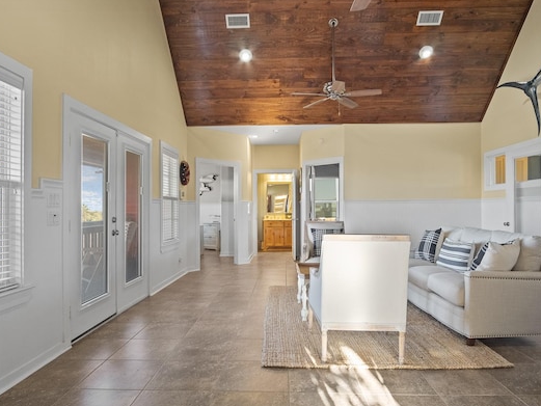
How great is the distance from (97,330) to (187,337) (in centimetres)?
94

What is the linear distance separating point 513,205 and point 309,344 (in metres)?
4.35

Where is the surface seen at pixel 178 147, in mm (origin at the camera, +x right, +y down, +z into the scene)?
(-1603, -949, 5591)

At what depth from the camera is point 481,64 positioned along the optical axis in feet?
17.1

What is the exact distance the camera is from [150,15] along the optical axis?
14.3ft

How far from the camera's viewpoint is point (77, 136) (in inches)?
114

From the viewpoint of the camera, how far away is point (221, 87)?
18.2 feet

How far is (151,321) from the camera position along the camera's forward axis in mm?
3329

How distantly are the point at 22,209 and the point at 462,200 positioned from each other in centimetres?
650

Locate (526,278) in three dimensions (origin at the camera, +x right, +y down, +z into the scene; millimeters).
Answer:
(2143, 636, 2678)

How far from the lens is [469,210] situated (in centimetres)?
598

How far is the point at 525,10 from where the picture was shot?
4.66 m

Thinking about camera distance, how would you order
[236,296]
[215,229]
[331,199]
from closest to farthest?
[236,296] < [331,199] < [215,229]

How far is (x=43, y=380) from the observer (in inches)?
85.4

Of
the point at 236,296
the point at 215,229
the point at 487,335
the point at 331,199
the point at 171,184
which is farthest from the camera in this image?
the point at 215,229

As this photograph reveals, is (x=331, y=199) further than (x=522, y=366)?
Yes

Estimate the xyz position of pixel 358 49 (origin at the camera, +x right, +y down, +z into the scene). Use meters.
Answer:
(1.35, -2.35, 4.99)

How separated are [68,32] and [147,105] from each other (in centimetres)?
162

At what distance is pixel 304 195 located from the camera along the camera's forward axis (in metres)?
6.88

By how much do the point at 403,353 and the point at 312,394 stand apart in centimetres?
88

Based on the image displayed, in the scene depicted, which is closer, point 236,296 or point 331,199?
point 236,296

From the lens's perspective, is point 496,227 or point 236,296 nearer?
point 236,296

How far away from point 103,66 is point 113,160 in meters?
0.94
